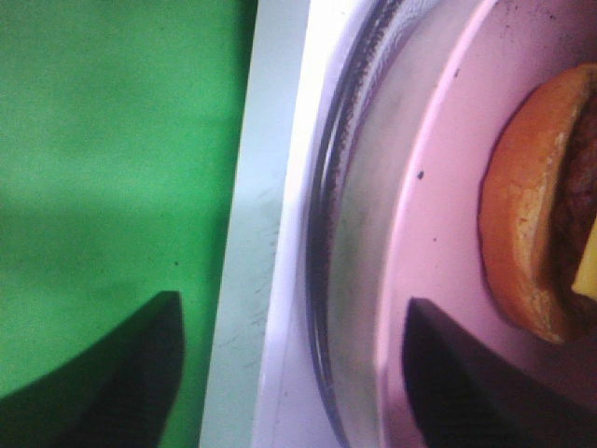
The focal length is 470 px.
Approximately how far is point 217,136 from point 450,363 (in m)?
0.10

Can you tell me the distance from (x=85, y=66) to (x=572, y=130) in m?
0.15

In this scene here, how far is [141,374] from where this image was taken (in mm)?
88

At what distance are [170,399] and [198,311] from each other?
0.182ft

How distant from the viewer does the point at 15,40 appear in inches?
4.75

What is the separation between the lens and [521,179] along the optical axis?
0.15 metres

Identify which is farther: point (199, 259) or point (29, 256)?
point (199, 259)

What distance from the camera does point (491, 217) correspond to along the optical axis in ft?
0.53

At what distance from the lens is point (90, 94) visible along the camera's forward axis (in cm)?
13.3

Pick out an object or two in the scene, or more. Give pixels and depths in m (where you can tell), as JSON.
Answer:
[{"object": "clear glass turntable", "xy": [346, 243]}, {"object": "green cloth", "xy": [112, 141], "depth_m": 0.138}, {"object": "pink speckled plate", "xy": [438, 214]}]

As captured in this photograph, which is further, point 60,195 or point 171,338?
point 60,195

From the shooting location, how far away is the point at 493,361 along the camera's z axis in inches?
3.49

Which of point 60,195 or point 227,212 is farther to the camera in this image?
point 227,212

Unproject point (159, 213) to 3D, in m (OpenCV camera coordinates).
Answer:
(-0.045, 0.002, 0.150)

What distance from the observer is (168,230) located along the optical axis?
0.499 ft

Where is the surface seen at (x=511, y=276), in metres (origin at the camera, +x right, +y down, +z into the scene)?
(0.072, 0.024, 0.159)

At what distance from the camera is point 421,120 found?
0.320ft
